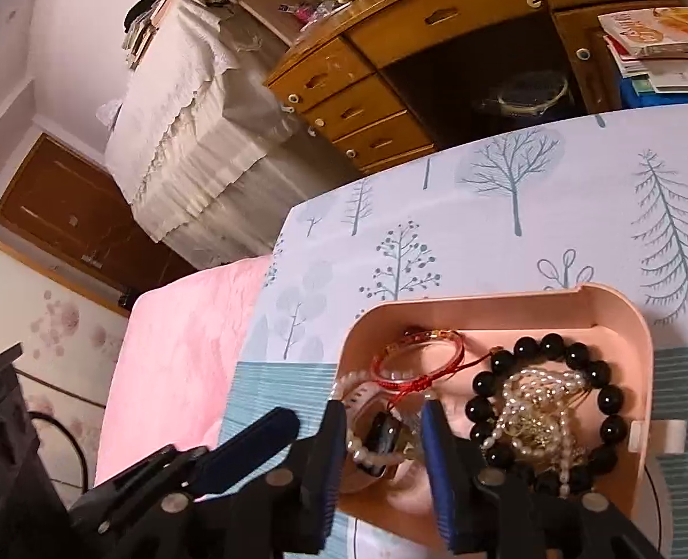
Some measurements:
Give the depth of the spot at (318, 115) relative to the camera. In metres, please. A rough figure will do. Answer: Along the camera's viewing axis, the spot at (318, 115) is 1.08 m out.
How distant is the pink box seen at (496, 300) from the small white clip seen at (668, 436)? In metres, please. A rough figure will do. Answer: The estimated distance from the pink box seen at (496, 300) to the small white clip seen at (668, 436) is 0.11 m.
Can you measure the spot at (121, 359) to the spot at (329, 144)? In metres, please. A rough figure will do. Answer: As the crow flies, the spot at (121, 359) to the spot at (329, 144) is 1.48 m.
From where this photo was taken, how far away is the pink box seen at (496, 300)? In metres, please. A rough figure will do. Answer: From where the picture was taken, the pink box seen at (496, 300) is about 0.17 m away.
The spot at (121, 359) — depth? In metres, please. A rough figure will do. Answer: The spot at (121, 359) appears at a camera distance of 1.56 m.
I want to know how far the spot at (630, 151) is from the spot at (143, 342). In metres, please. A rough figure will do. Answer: The distance separating the spot at (630, 151) and the spot at (143, 342) is roughly 1.56 m.
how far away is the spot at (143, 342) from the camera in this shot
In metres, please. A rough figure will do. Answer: Relative to the camera, the spot at (143, 342) sits at a depth of 1.28 m.
